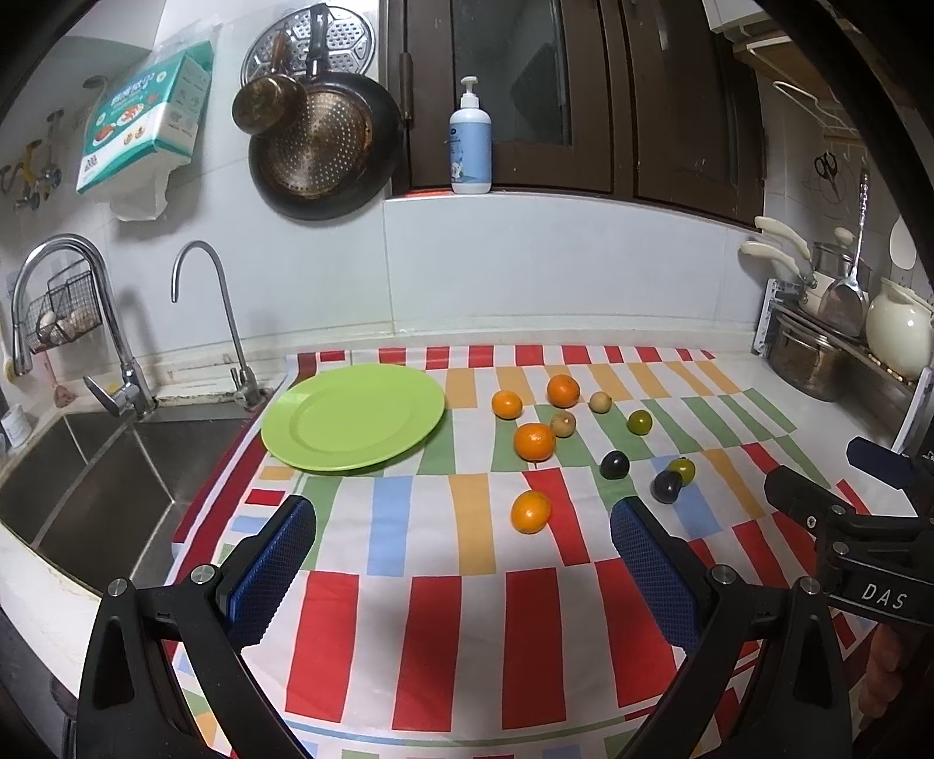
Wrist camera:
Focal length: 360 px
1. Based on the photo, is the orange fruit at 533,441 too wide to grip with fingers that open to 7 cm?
No.
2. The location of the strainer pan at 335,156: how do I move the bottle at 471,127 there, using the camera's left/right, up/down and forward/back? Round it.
18 cm left, 6 cm down and 3 cm back.
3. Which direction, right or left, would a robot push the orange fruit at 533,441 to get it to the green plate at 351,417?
Left.
